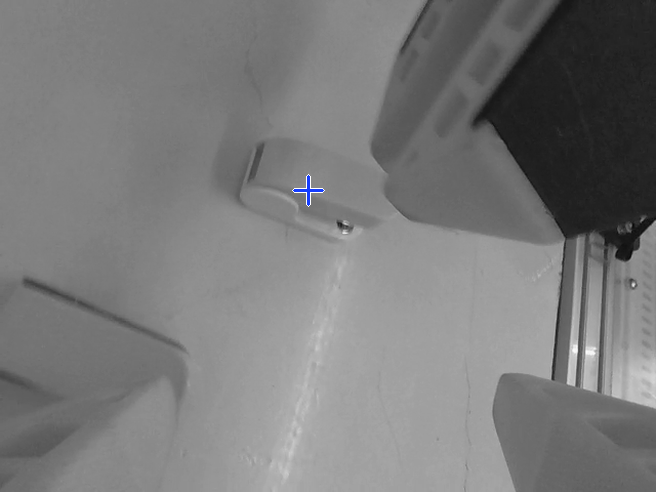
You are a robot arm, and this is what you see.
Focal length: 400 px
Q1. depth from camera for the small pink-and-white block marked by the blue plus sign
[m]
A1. Roughly 0.161 meters.

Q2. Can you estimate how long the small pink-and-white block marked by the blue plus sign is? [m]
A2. Roughly 0.064 meters.

